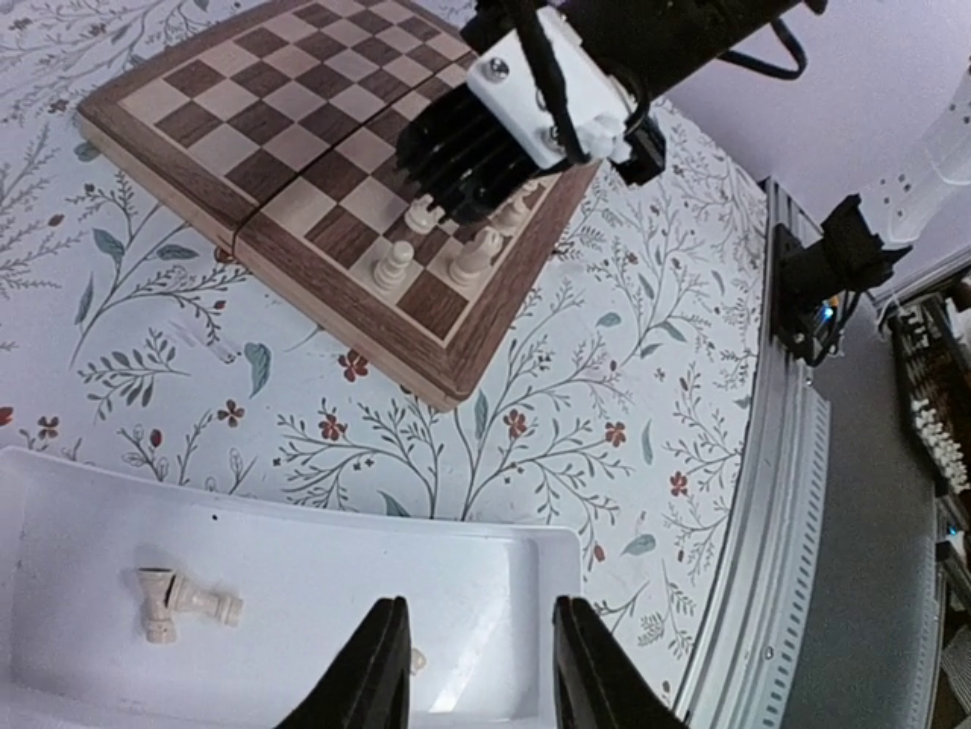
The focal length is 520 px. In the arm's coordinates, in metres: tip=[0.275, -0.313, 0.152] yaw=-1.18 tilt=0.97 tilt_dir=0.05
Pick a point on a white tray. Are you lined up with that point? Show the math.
White tray: pixel (308, 570)
Where the gripper would land if lowered straight down: (342, 596)
Gap right in the image ≈ -0.016 m
Gap up in the image ≈ 0.011 m
Image right, in the arm's axes = (cos(yaw), sin(yaw)) = (cos(-1.18), sin(-1.18)) = (0.381, -0.925)
Image up, in the arm's axes = (-sin(yaw), cos(yaw)) = (0.925, 0.381)
Move = gap right × image right + gap up × image up = -0.016 × (0.381, -0.925) + 0.011 × (0.925, 0.381) = (0.004, 0.019) m
Goal = tip + move = (0.275, -0.313) + (0.004, 0.019) = (0.279, -0.294) m
Distance to move = √(0.004² + 0.019²) = 0.019 m
Lined up (within 0.02 m)? 0.019 < 0.02, so yes
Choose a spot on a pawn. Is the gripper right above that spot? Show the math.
Pawn: pixel (389, 269)
Where the gripper would land if lowered straight down: (342, 596)
Gap right in the image ≈ 0.002 m
Gap up in the image ≈ 0.152 m
Image right, in the arm's axes = (cos(yaw), sin(yaw)) = (cos(-1.18), sin(-1.18)) = (0.381, -0.925)
Image up, in the arm's axes = (-sin(yaw), cos(yaw)) = (0.925, 0.381)
Move = gap right × image right + gap up × image up = 0.002 × (0.381, -0.925) + 0.152 × (0.925, 0.381) = (0.141, 0.056) m
Goal = tip + move = (0.275, -0.313) + (0.141, 0.056) = (0.416, -0.257) m
Distance to move = √(0.141² + 0.056²) = 0.152 m
Lined up (within 0.02 m)? 0.152 ≥ 0.02, so no
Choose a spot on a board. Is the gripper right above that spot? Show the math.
Board: pixel (261, 128)
Where the gripper would land if lowered straight down: (342, 596)
Gap right in the image ≈ -0.083 m
Gap up in the image ≈ 0.237 m
Image right, in the arm's axes = (cos(yaw), sin(yaw)) = (cos(-1.18), sin(-1.18)) = (0.381, -0.925)
Image up, in the arm's axes = (-sin(yaw), cos(yaw)) = (0.925, 0.381)
Move = gap right × image right + gap up × image up = -0.083 × (0.381, -0.925) + 0.237 × (0.925, 0.381) = (0.188, 0.167) m
Goal = tip + move = (0.275, -0.313) + (0.188, 0.167) = (0.463, -0.146) m
Distance to move = √(0.188² + 0.167²) = 0.251 m
Lined up (within 0.02 m)? 0.251 ≥ 0.02, so no
